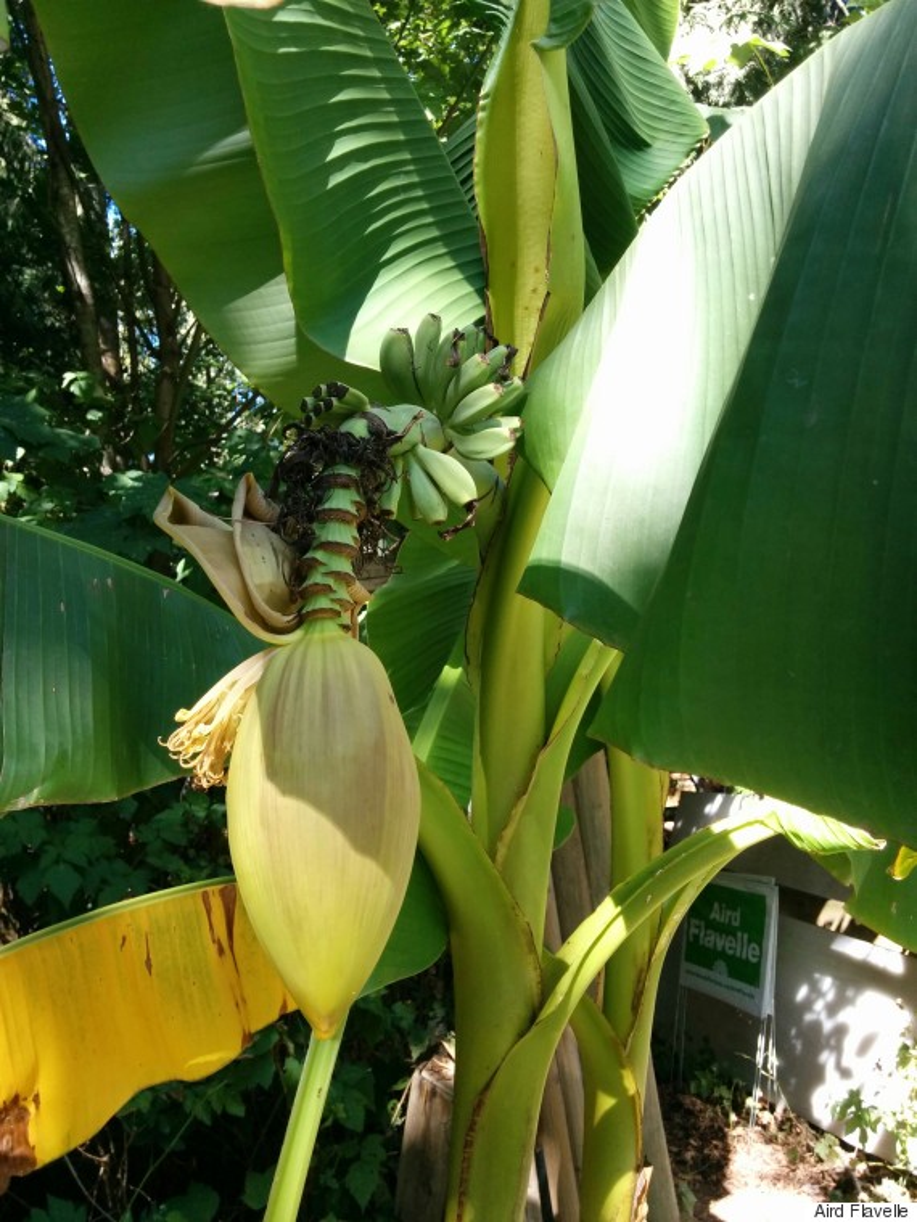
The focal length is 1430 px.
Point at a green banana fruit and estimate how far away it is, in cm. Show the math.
Position in the image: (427, 357)
Edges: (427, 405), (428, 314)
Size in pixels = √((428 − 427)² + (405 − 314)²) = 91 px
Real size ≈ 7.0 cm
Depth = focal length × real size / size in pixels = 1430 × 7.0 / 91 = 110.0 cm
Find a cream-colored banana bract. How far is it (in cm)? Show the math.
Position in the image: (324, 819)
Edges: (320, 623), (324, 1037)
Size in pixels = √((324 − 320)² + (1037 − 623)²) = 414 px
Real size ≈ 24.1 cm
Depth = focal length × real size / size in pixels = 1430 × 24.1 / 414 = 83.2 cm
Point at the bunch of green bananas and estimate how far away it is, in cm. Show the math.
Position in the image: (436, 414)
Edges: (406, 328), (468, 512)
Size in pixels = √((468 − 406)² + (512 − 328)²) = 194 px
Real size ≈ 14.0 cm
Depth = focal length × real size / size in pixels = 1430 × 14.0 / 194 = 103.2 cm
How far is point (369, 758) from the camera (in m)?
0.832
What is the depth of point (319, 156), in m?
1.281
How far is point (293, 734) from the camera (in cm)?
82.9
